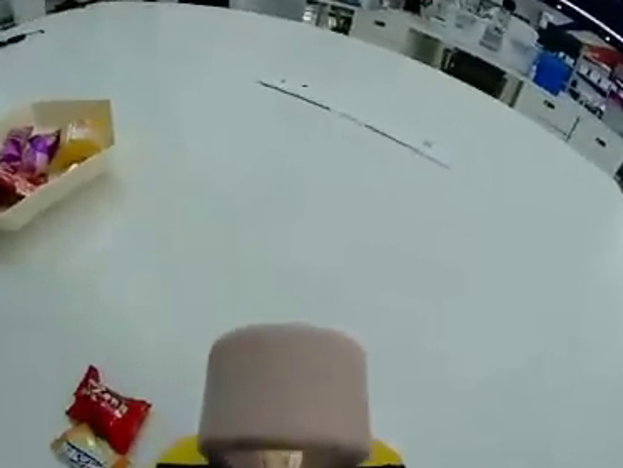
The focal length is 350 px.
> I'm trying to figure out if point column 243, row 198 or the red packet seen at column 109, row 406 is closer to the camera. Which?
the red packet seen at column 109, row 406
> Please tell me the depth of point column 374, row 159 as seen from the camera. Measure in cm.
38.2 cm
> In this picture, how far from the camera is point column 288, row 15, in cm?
287.1 cm
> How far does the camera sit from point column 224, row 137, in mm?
355 mm
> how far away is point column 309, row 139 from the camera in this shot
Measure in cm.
38.4 cm
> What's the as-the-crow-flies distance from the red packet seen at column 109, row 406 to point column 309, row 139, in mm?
326 mm
